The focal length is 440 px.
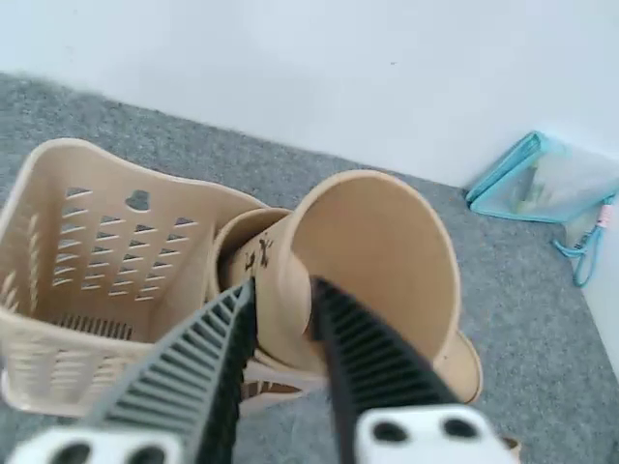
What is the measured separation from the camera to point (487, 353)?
44.3 cm

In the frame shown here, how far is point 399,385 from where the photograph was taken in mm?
87

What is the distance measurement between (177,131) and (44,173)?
0.214m

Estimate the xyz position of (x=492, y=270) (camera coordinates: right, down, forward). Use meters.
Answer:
(0.210, 0.042, 0.506)

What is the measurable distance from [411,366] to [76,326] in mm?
255

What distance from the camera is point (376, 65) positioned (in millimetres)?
399

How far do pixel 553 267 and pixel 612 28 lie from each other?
0.292m

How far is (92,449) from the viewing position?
0.227 ft

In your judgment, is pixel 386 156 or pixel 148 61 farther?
pixel 386 156

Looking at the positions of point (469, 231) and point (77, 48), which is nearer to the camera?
point (77, 48)

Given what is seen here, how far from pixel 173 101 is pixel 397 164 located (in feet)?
0.878

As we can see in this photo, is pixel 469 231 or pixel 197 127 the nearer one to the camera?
pixel 197 127

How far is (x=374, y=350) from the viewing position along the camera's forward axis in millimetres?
98

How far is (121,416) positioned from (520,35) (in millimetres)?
443

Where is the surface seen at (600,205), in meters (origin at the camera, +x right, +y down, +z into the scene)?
(0.437, -0.043, 0.661)

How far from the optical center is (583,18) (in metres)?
0.392

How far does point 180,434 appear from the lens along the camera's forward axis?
0.075 metres

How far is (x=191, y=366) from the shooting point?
9.0 centimetres

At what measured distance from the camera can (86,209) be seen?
208 mm

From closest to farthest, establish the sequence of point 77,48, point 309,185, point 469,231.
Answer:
point 77,48 < point 309,185 < point 469,231

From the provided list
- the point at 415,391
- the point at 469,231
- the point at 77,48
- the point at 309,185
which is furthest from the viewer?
the point at 469,231

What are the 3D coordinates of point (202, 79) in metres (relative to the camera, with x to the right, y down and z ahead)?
(-0.095, -0.135, 0.385)
